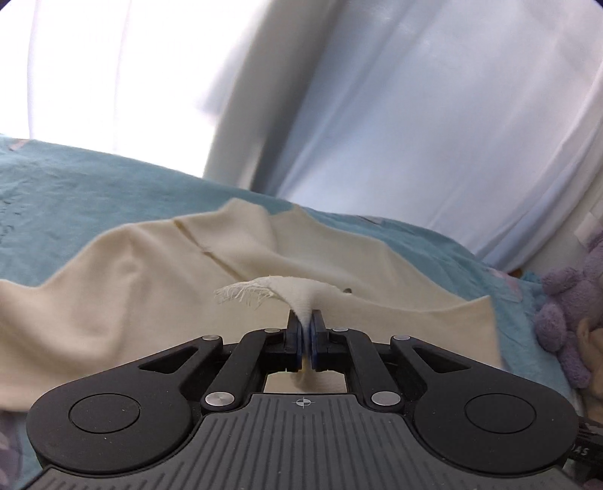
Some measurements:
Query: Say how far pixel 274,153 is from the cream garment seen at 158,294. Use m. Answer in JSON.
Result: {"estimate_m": 0.299}
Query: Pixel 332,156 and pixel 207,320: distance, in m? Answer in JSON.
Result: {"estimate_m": 0.340}
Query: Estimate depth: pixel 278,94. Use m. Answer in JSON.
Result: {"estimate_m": 0.350}
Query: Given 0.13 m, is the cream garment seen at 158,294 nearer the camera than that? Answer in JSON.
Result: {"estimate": false}
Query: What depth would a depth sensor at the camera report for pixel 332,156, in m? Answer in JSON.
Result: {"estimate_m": 0.454}
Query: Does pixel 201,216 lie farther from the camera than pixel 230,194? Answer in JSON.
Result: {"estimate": false}
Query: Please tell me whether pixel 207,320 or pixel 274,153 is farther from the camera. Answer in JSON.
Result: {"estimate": "pixel 274,153"}
